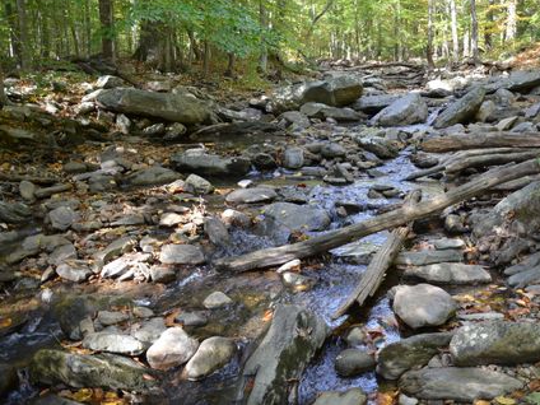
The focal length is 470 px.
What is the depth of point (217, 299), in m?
5.33
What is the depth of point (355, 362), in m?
4.07
